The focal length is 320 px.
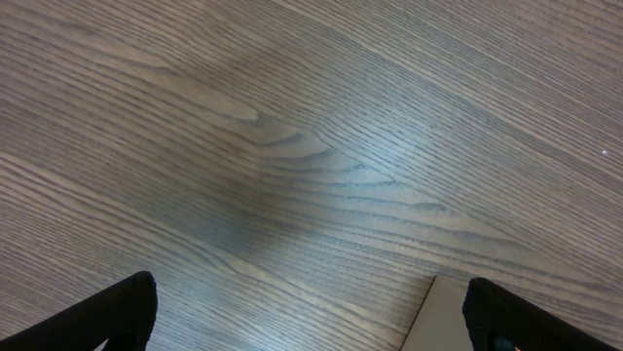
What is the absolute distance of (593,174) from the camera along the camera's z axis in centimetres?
29.3

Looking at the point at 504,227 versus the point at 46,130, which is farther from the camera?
the point at 504,227

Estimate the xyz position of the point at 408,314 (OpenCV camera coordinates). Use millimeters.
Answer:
(90, 129, 296)

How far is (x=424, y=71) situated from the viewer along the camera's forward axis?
274 millimetres

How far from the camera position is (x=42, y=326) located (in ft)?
0.20

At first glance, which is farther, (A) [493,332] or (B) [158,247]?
(B) [158,247]

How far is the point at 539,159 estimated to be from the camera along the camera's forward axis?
288mm

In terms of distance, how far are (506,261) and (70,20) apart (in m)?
0.43

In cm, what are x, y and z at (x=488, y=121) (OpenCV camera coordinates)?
(15.7, -5.0, 28.2)

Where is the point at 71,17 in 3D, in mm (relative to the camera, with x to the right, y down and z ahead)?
(-195, -129, 253)

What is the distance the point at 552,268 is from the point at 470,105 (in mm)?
177

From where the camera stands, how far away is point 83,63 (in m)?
0.26

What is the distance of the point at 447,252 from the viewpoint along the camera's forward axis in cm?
29.2

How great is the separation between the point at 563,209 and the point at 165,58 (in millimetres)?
381

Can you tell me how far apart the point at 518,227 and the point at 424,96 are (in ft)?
0.50

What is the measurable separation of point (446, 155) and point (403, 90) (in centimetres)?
7.0

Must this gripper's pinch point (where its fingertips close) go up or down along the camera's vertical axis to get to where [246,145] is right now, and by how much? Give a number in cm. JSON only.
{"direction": "up", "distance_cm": 6.0}

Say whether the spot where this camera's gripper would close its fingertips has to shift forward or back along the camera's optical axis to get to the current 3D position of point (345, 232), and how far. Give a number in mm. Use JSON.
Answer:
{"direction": "forward", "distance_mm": 189}

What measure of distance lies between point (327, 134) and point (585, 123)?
23.9 centimetres

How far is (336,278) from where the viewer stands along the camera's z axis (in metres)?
0.29

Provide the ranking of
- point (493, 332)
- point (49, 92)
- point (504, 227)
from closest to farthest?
point (493, 332)
point (49, 92)
point (504, 227)

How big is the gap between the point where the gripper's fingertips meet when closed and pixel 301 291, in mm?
204

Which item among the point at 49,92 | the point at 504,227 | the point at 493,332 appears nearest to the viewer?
the point at 493,332

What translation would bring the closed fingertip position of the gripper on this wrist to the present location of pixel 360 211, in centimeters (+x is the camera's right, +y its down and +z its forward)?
(4.4, -0.3, 18.8)

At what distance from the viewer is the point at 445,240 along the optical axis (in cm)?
29.0

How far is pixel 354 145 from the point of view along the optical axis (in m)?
0.28
